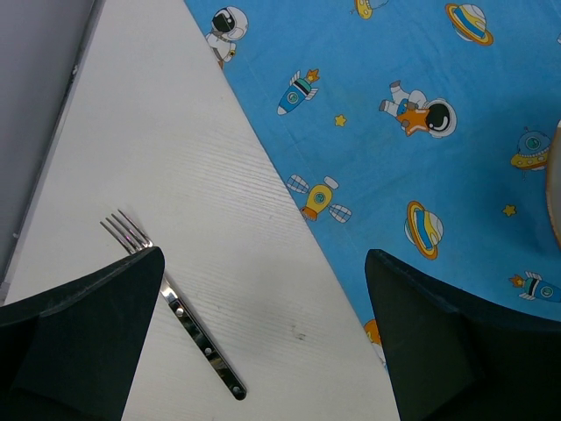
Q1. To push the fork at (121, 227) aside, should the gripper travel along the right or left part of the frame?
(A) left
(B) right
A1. A

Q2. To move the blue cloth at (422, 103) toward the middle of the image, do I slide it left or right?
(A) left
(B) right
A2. A

